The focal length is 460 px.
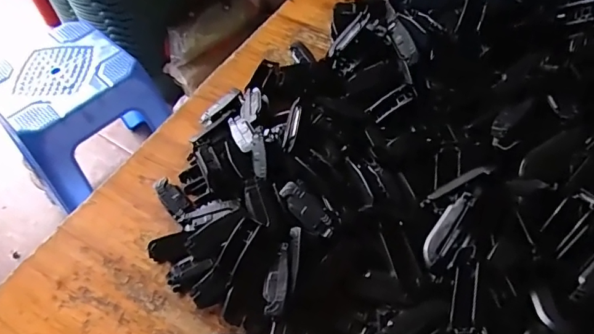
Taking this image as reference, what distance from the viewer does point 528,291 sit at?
26.7cm

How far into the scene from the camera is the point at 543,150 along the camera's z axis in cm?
30.3

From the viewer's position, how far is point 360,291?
303mm

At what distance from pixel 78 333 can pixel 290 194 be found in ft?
0.580

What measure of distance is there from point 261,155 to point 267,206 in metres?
0.041

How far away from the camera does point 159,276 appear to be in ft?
1.130

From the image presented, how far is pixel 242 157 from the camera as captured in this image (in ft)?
1.194

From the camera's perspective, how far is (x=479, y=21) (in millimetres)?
351

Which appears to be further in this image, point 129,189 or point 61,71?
point 61,71

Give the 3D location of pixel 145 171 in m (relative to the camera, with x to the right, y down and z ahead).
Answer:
(-0.133, 0.004, 0.404)

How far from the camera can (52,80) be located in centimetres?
94.4

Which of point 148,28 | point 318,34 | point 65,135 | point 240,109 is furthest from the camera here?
point 148,28

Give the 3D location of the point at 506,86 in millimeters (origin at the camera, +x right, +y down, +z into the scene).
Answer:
(152, -59, 336)

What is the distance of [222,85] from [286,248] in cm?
21.2

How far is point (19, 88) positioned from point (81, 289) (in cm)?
74.5

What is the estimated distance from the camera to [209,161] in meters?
0.364

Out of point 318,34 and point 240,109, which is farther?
point 318,34

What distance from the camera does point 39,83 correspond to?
94.0 cm

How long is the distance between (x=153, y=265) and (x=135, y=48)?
1.078 metres

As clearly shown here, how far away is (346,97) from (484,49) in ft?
0.374

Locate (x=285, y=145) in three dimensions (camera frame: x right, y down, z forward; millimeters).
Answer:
(-9, -16, 355)

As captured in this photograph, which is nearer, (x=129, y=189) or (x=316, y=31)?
(x=129, y=189)

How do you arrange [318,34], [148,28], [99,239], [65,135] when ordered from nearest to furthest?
[99,239], [318,34], [65,135], [148,28]
